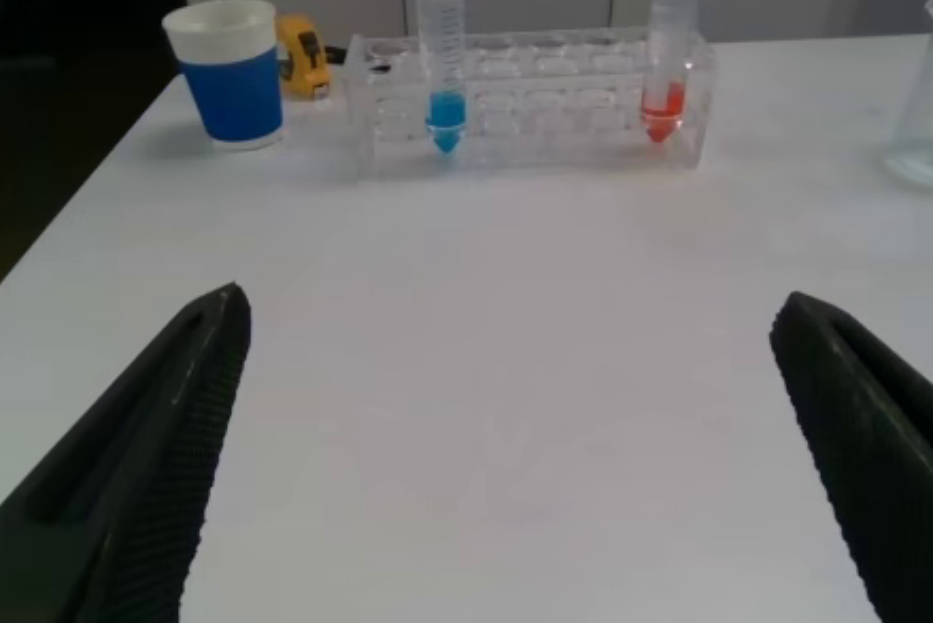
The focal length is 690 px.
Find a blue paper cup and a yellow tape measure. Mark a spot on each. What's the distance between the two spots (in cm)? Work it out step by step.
Blue paper cup: at (219, 30), depth ≈ 45.5 cm
Yellow tape measure: at (304, 75), depth ≈ 58.3 cm
Offset across the image ≈ 3.6 cm
Depth offset = 58.3 - 45.5 = 12.8 cm
Total distance = √(offset across the image² + depth offset²) = √(3.6² + 12.8²) = 13.3 cm
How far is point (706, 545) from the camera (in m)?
0.252
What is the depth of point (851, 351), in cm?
9.7
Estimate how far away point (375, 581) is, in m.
0.247
